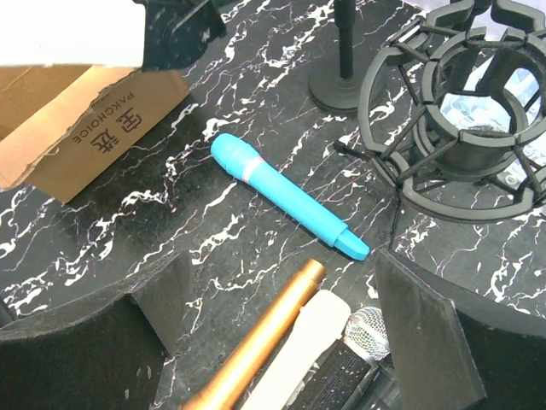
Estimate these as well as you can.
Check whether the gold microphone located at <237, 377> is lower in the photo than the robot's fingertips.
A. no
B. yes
B
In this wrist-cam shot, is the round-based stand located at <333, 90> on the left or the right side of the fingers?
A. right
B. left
A
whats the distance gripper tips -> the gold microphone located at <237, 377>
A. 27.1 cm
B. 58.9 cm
A
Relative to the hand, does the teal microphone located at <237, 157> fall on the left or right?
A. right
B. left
B
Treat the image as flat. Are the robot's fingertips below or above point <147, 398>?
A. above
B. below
A
